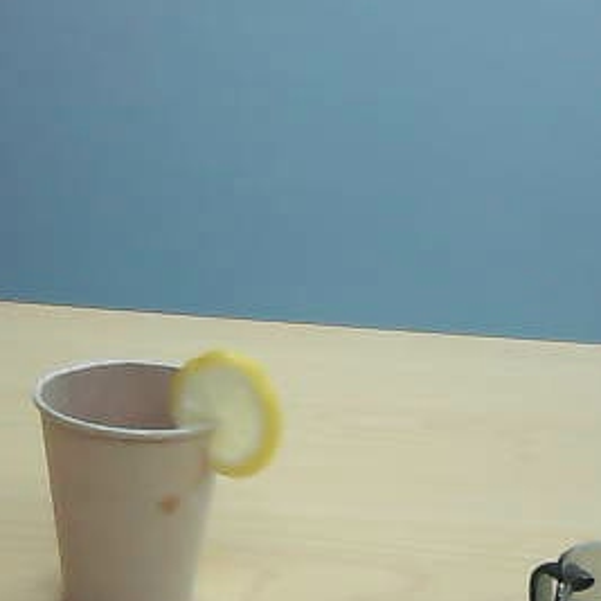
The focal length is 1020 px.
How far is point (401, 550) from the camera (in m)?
0.49
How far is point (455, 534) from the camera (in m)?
0.51
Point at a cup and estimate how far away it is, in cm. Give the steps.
Pixel: (131, 480)
Endpoints: (54, 506), (213, 483)
Apparent size = sqrt((213 - 54)**2 + (506 - 483)**2) = 161 px
Actual size ~ 6.1 cm
Distance = focal length * actual size / apparent size = 1020 * 6.1 / 161 = 38.6 cm
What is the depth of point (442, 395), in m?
0.69
